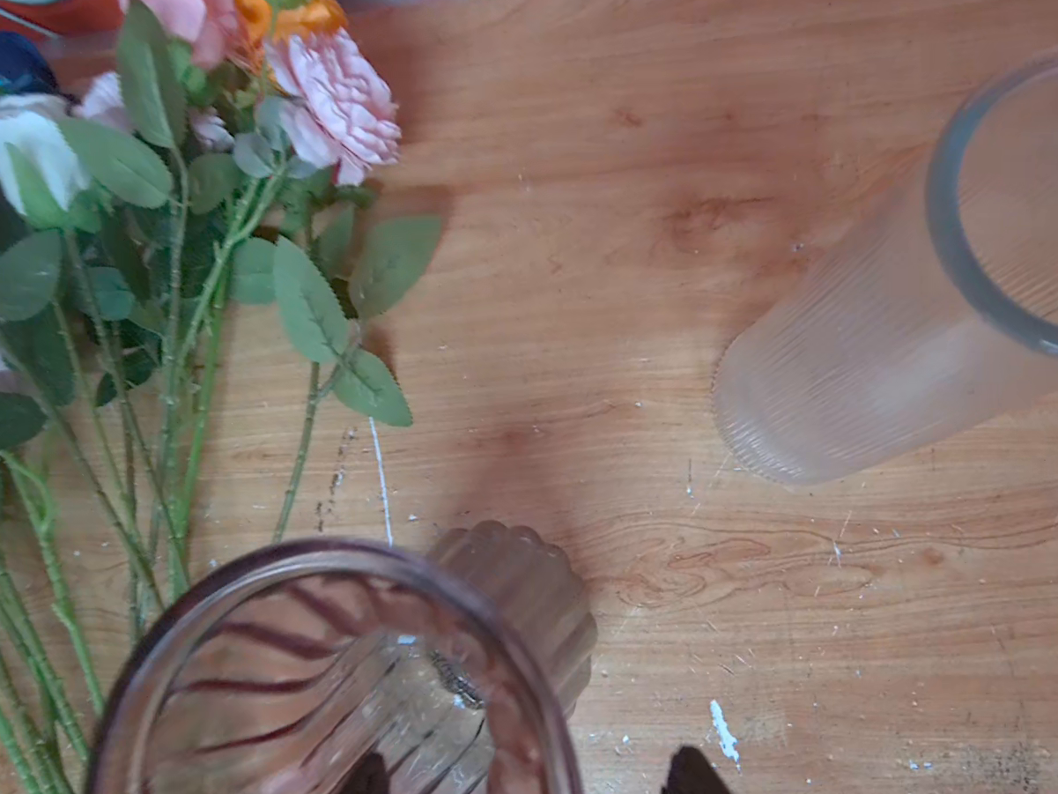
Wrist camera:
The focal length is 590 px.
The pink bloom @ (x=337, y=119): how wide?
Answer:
5.4 cm
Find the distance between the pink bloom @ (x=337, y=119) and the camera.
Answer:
28.4 cm
